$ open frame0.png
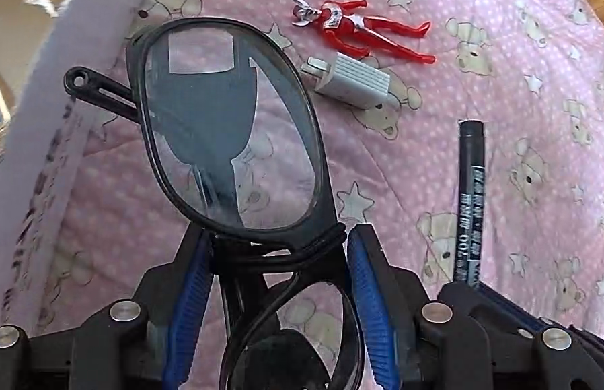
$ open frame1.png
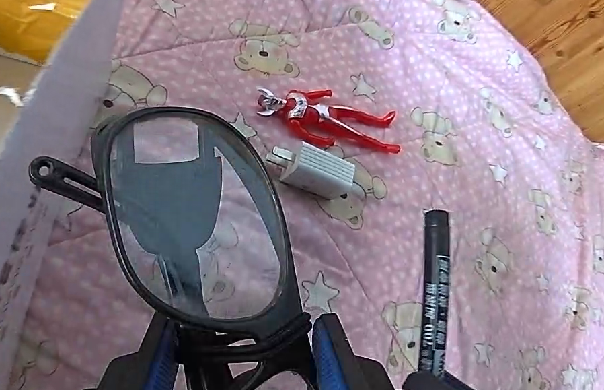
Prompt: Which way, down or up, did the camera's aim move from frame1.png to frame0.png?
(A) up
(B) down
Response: (B) down

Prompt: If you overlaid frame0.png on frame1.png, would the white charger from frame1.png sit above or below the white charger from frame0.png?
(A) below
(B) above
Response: (A) below

